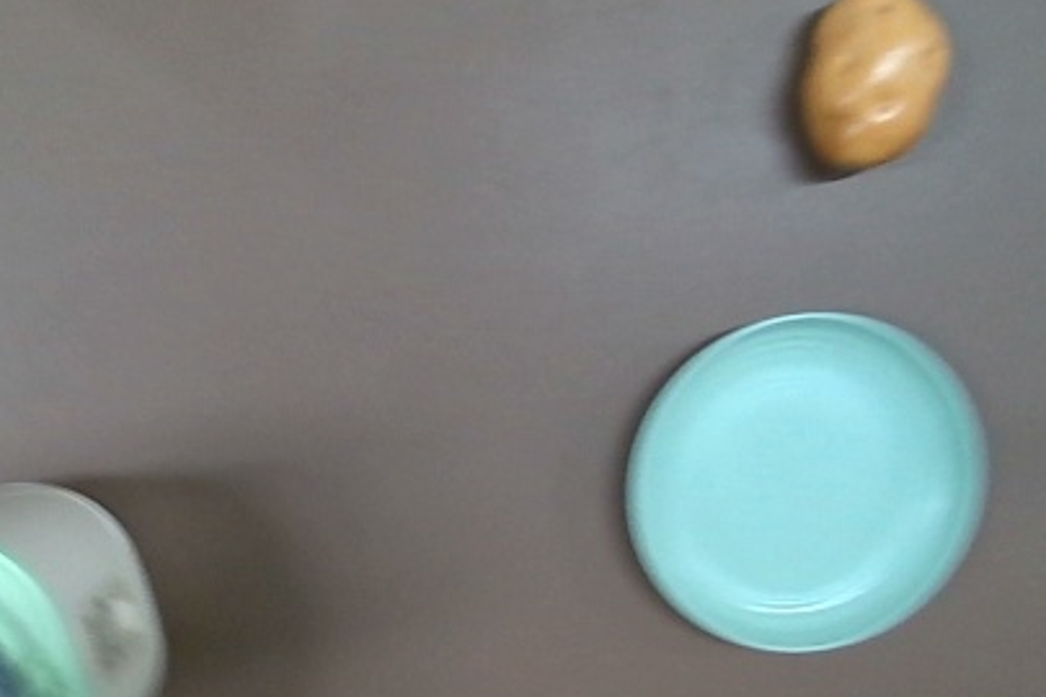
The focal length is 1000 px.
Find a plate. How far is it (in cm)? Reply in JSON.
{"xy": [807, 481], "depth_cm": 58.1}
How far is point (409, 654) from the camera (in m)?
0.617
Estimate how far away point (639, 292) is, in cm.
57.1
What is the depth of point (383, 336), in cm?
57.9
